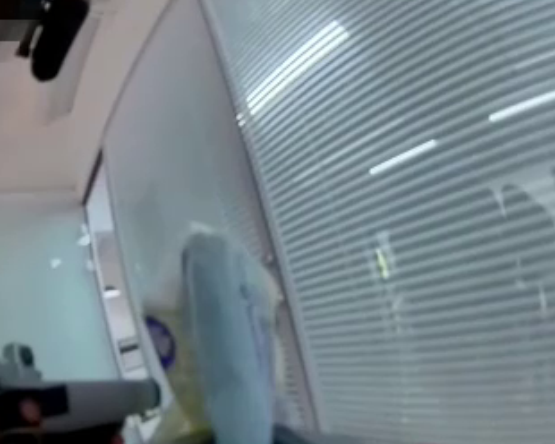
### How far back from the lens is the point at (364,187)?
Roughly 0.501 meters from the viewpoint.

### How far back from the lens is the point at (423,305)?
Roughly 0.409 meters from the viewpoint.

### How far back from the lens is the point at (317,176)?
Roughly 0.570 meters from the viewpoint.

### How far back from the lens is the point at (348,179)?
Roughly 0.525 meters from the viewpoint.

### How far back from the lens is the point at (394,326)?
Roughly 0.438 meters from the viewpoint.

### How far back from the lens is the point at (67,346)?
Roughly 1.528 meters from the viewpoint.

